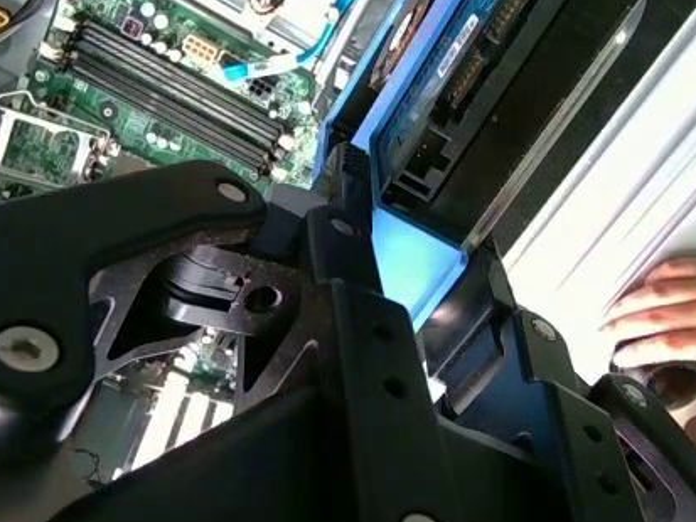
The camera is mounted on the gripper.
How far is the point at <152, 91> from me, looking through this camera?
40.5 cm
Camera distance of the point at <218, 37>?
39.3 cm
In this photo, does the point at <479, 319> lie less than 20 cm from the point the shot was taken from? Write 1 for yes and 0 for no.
1
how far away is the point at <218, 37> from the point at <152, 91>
5.2 cm
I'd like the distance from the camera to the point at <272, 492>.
7.0 cm
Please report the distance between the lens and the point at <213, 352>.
50.1 cm
